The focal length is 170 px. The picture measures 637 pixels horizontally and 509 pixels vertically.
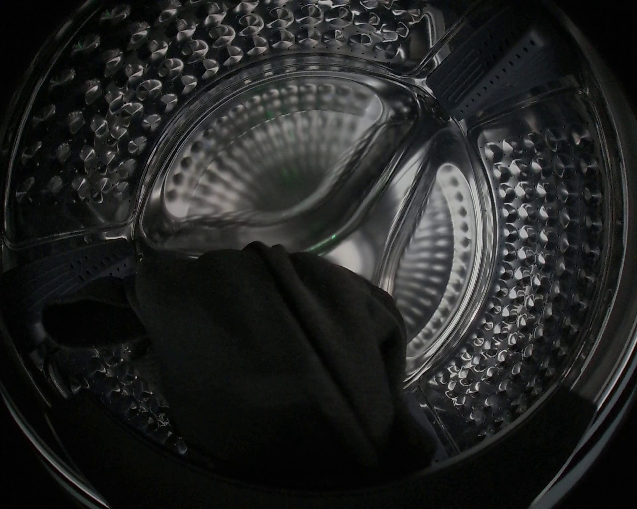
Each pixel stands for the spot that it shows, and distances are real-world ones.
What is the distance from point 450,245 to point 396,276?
109 millimetres

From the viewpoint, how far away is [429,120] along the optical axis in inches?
6.12

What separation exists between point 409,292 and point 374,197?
0.125 m

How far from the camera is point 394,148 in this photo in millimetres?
157

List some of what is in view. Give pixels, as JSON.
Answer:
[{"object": "steel drum", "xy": [530, 199]}, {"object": "black garment", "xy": [279, 372]}]

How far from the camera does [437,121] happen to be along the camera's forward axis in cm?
15.6

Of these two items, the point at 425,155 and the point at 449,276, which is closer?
the point at 425,155

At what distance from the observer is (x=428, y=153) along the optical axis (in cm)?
16.4

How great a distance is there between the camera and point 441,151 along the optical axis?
0.548 feet

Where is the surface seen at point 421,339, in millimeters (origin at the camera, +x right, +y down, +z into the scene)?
(155, 129, 216)

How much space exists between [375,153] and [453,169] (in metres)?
0.123

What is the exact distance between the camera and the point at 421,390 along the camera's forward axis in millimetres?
206

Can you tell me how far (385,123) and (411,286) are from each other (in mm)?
197

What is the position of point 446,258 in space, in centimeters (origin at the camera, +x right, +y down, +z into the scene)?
(18.2, 0.6, 20.7)

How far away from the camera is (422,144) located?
16.0cm

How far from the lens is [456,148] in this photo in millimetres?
167
